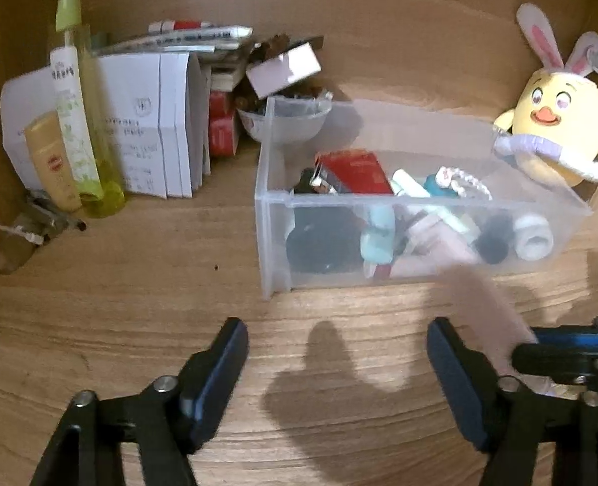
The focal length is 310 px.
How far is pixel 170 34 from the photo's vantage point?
0.225 metres

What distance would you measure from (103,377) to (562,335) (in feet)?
0.829

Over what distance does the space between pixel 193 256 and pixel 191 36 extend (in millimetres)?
196

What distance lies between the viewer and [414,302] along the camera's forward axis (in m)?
0.194

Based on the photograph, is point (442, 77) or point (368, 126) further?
point (442, 77)

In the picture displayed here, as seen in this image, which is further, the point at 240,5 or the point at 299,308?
the point at 240,5

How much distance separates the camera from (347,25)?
1.008 ft

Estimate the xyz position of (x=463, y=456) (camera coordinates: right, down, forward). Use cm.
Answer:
(8.2, 11.4, 11.6)

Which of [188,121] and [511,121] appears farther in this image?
[511,121]

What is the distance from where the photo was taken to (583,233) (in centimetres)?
26.2

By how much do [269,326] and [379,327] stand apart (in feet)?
0.219

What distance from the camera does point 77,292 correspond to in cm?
18.6

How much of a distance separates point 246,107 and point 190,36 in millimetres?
101

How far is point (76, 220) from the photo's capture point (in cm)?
23.7

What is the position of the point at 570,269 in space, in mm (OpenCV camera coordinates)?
(267, 28, 217)

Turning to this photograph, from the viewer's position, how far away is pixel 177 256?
21.9cm

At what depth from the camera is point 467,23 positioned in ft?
0.962
